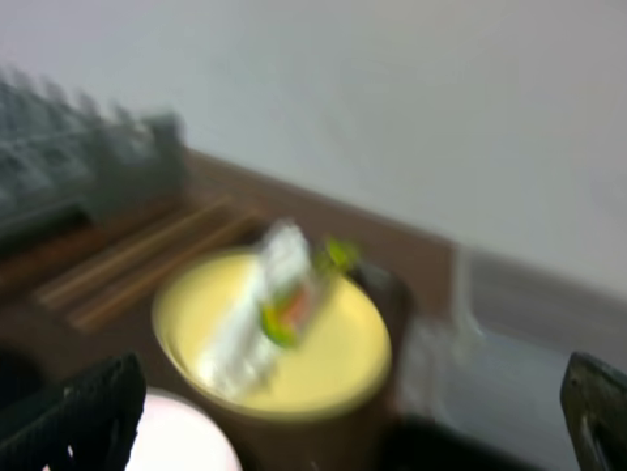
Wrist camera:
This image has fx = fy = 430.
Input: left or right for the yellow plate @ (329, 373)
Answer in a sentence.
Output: In this image, the yellow plate sits on the gripper's left.
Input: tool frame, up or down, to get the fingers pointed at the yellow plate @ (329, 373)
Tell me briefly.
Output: The gripper should go down.
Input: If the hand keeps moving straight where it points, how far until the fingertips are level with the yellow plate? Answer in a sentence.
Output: Along the tool axis, the yellow plate sits beyond the tool tip by 18.4 cm.
